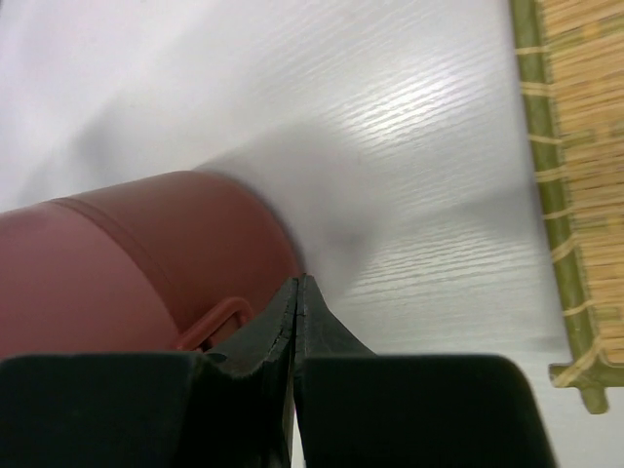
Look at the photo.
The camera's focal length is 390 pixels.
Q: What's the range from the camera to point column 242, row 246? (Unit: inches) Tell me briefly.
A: Estimated at 7.7 inches.
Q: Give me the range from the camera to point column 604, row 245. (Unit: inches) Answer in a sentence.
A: It's roughly 5.7 inches from the lens.
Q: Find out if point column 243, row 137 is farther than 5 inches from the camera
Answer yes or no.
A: Yes
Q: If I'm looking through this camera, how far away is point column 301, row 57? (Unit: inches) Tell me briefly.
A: 7.6 inches.
